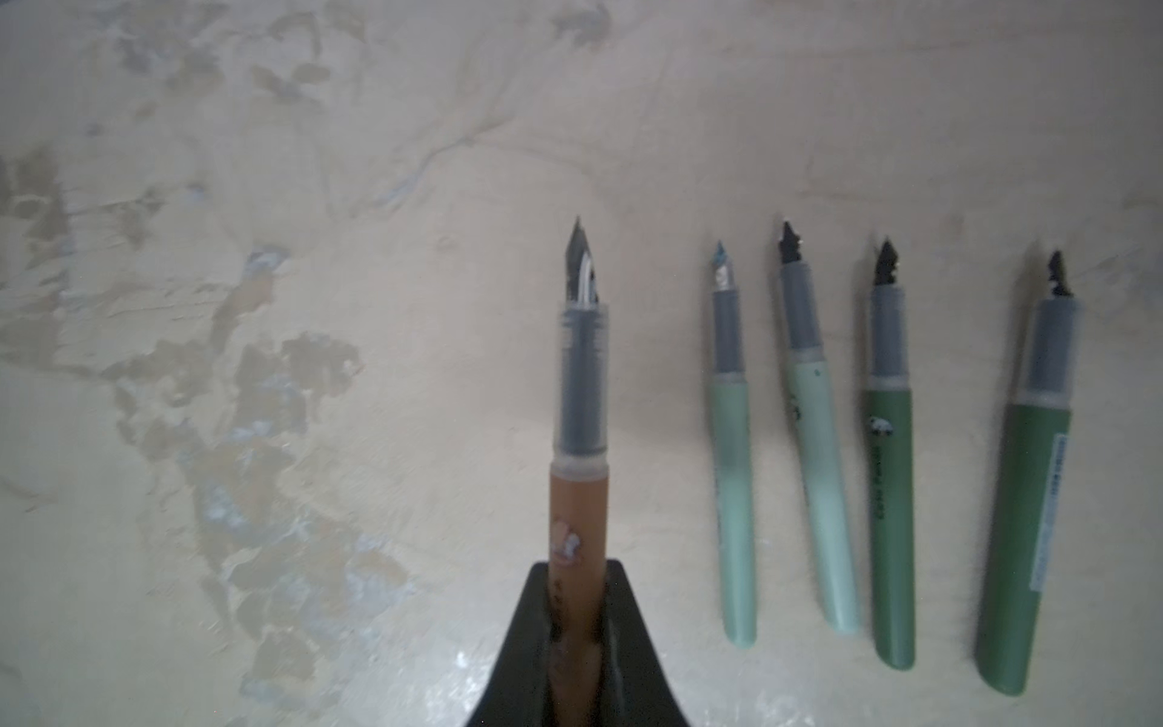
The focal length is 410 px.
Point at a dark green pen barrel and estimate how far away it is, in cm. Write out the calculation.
Position in the image: (1023, 506)
Opposite edges: (996, 689), (1039, 407)
Apparent span = √((1039 − 996)² + (689 − 407)²) = 285 px
True span ≈ 7.9 cm
Distance = focal length × true span ÷ apparent span = 410 × 7.9 ÷ 285 = 11.4 cm
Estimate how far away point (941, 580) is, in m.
0.131
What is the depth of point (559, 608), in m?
0.079
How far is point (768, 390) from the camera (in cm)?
14.1
